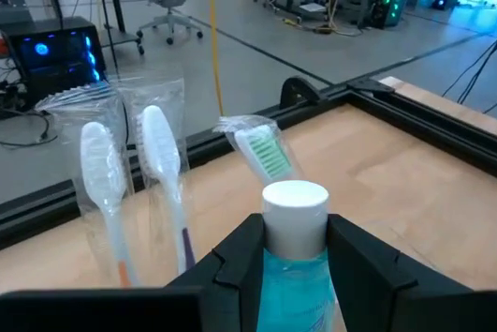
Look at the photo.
Measured across, the white cap comes to 21 mm.
From the viewpoint of this photo, the white cap is 102 mm away.
